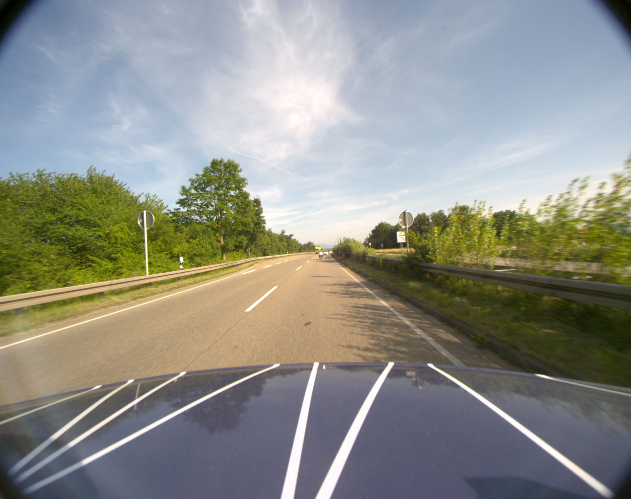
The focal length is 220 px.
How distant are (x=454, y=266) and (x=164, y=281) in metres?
11.1

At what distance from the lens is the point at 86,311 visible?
635 centimetres

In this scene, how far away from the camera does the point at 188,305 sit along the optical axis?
7.18m

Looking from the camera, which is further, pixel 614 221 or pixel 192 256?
pixel 192 256

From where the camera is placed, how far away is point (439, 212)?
73721 millimetres

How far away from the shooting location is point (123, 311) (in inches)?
262

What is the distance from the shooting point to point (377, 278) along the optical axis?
1058cm

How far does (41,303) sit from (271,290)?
20.5 ft

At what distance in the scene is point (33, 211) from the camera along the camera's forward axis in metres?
19.8

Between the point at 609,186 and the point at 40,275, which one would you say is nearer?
the point at 609,186

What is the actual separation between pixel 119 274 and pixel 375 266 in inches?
536

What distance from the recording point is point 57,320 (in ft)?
18.2

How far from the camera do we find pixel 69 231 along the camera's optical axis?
1974cm

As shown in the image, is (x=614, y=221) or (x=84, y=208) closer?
(x=614, y=221)

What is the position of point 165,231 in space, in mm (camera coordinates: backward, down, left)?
(-17586, -1650, 12015)

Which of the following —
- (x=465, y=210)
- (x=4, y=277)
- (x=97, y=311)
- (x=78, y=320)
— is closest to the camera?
(x=78, y=320)

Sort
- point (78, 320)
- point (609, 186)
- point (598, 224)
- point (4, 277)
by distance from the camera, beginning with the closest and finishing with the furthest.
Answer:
1. point (609, 186)
2. point (598, 224)
3. point (78, 320)
4. point (4, 277)

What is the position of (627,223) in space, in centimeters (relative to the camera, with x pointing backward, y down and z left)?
(-272, -34, -382)

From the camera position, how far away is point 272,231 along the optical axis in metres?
53.1

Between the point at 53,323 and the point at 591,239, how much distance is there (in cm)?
1067

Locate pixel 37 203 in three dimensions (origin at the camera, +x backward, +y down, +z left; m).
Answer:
(-20.62, -4.51, 25.97)

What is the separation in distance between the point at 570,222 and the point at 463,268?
338cm

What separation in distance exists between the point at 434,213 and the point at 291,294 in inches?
3098
